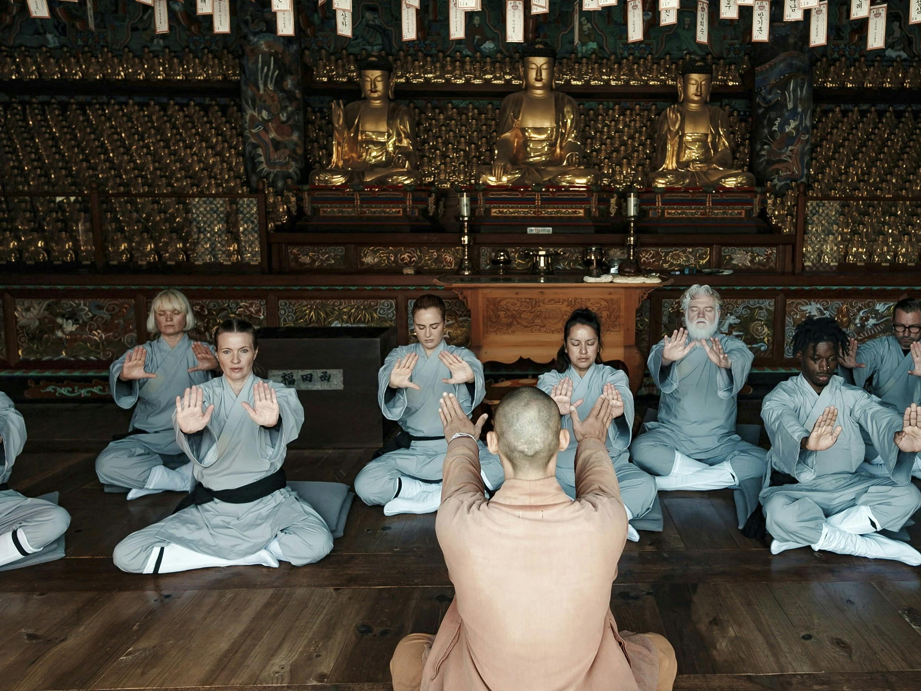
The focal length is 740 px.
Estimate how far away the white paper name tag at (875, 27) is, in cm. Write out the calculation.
Endpoints: (878, 4), (875, 50)
True size ≈ 31.4 cm
Size in the image = sqrt((878 - 875)^2 + (50 - 4)^2) = 46 px
Depth = focal length * true size / size in the image = 740 * 31.4 / 46 = 505.1 cm
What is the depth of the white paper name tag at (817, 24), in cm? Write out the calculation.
Endpoints: (820, 1), (818, 46)
True size ≈ 32.3 cm
Size in the image = sqrt((820 - 818)^2 + (46 - 1)^2) = 45 px
Depth = focal length * true size / size in the image = 740 * 32.3 / 45 = 531.2 cm
